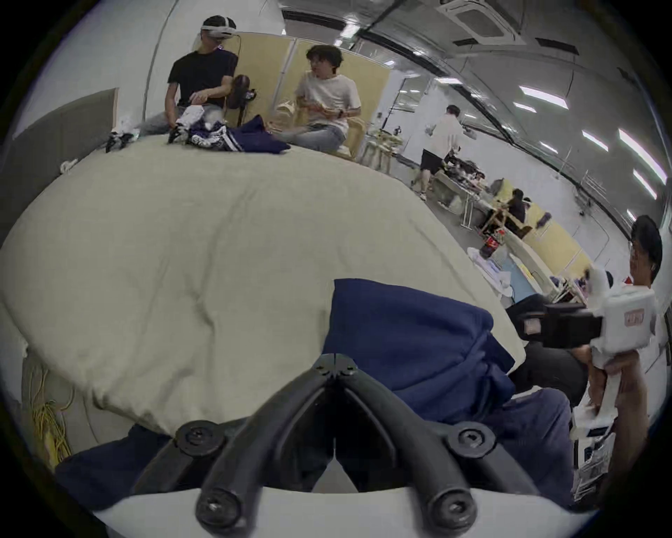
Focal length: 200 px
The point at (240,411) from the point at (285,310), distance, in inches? 5.5 inches.
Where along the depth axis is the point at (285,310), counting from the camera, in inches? 10.1 inches.
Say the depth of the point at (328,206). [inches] 20.0 inches.
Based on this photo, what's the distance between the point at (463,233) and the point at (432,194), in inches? 61.2 inches.
